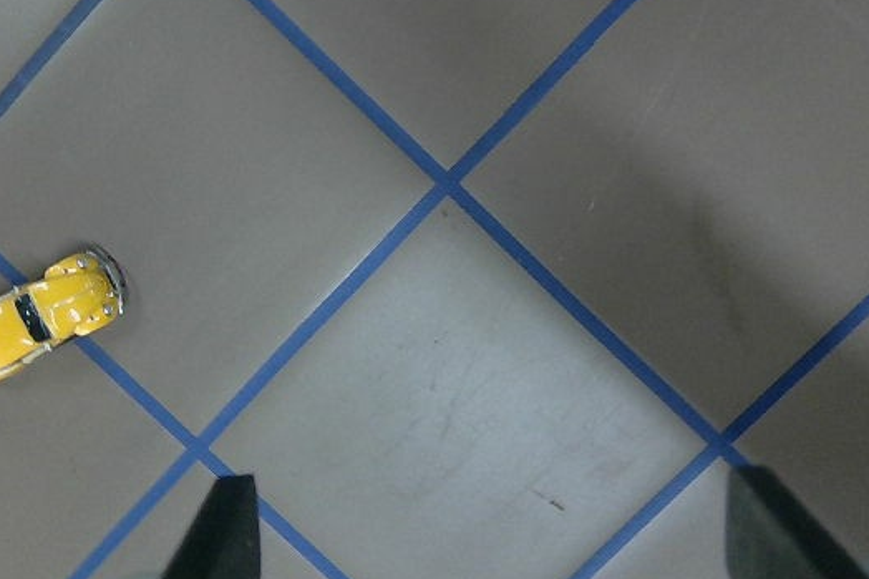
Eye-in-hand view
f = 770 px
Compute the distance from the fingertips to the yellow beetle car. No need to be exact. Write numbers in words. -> Thirty-nine centimetres.
